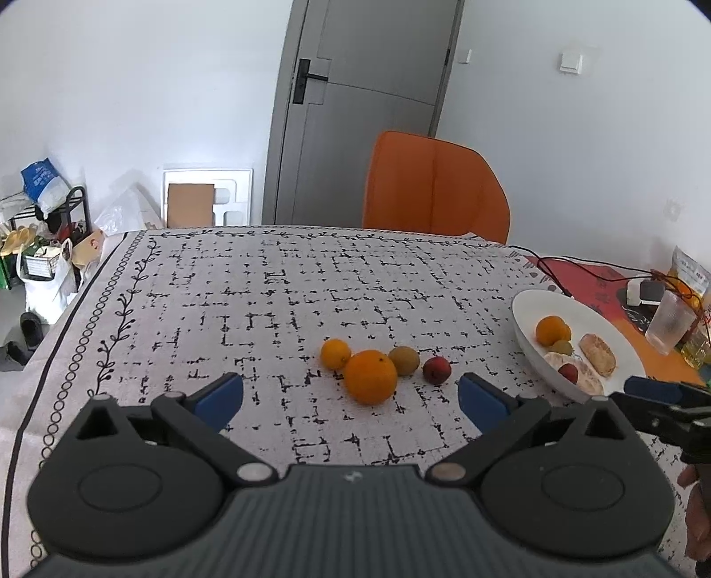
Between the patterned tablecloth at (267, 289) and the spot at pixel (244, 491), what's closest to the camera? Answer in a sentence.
The spot at pixel (244, 491) is nearer the lens.
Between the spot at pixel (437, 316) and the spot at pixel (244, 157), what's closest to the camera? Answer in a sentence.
The spot at pixel (437, 316) is nearer the lens.
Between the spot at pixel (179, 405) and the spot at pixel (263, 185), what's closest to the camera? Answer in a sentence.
The spot at pixel (179, 405) is nearer the lens.
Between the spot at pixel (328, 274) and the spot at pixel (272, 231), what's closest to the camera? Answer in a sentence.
The spot at pixel (328, 274) is nearer the lens.
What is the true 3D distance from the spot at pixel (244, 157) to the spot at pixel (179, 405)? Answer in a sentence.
The distance is about 166.2 cm.
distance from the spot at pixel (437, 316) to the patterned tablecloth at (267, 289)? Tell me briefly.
Roughly 19.1 cm.
